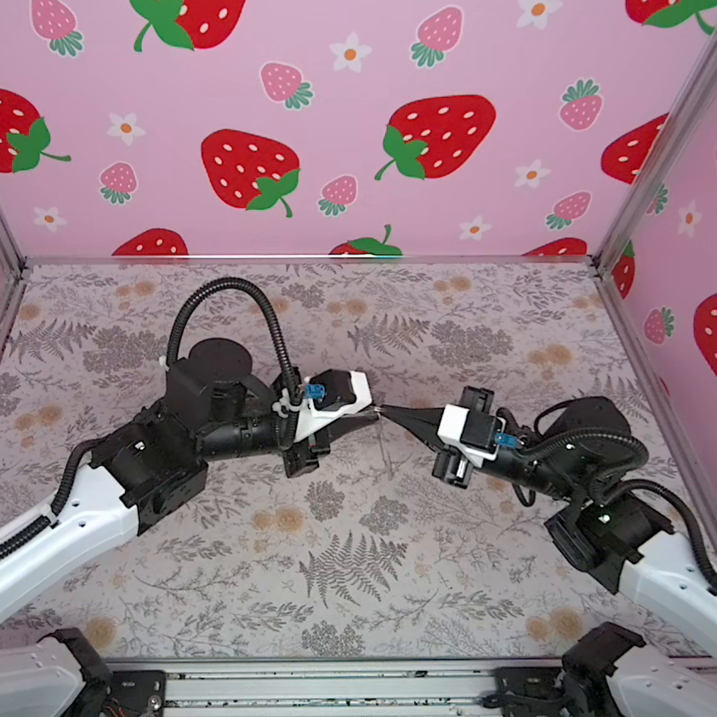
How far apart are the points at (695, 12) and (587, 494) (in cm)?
77.6
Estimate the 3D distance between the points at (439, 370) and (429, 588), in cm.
37.0
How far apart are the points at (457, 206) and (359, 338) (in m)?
0.322
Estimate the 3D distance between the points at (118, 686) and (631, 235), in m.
1.157
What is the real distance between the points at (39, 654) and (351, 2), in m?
0.910
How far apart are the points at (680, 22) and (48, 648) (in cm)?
117.5
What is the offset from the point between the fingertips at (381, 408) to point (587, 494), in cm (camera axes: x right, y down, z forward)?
17.1, 6.4, -9.4
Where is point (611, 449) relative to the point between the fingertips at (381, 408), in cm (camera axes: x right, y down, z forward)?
17.8, 1.8, -12.2
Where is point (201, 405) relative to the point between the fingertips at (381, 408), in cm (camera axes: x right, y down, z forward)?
-17.5, -2.1, -13.0
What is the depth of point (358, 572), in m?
0.861
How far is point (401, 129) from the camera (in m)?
1.053
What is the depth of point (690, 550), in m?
0.538
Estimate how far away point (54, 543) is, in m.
0.472
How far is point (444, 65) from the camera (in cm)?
97.2
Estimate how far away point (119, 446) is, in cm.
54.2
